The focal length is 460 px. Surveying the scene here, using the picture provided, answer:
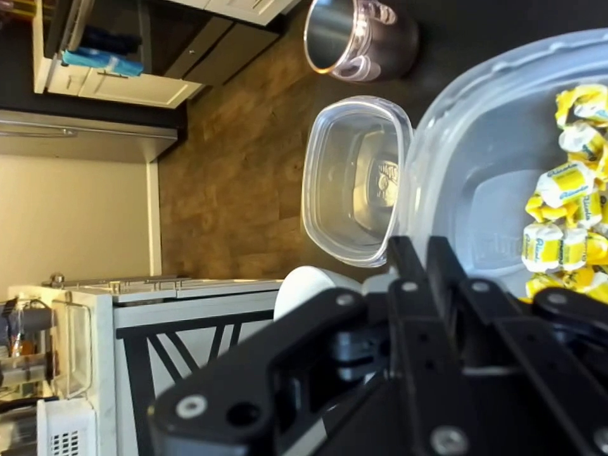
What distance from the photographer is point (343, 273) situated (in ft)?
1.917

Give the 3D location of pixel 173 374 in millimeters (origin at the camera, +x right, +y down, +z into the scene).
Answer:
(-309, 348, 1127)

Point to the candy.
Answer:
[588, 209]

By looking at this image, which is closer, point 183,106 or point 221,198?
point 221,198

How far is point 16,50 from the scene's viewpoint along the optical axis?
8.807 ft

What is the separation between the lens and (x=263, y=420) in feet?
0.285

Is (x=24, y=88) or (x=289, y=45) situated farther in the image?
(x=24, y=88)

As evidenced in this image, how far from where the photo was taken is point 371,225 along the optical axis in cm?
54.1

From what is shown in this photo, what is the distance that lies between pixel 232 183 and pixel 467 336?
256.1cm

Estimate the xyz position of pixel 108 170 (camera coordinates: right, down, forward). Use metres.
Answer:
(-1.409, -0.415, 3.483)

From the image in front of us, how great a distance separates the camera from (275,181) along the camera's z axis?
2.238 meters

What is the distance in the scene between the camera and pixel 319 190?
555 millimetres

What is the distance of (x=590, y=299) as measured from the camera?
4.52 inches

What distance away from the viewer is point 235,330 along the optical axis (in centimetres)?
118.0

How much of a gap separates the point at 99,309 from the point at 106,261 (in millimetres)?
2514

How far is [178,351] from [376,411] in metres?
1.120

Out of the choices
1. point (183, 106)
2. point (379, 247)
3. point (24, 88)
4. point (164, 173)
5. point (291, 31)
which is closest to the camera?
point (379, 247)

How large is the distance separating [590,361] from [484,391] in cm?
4.1
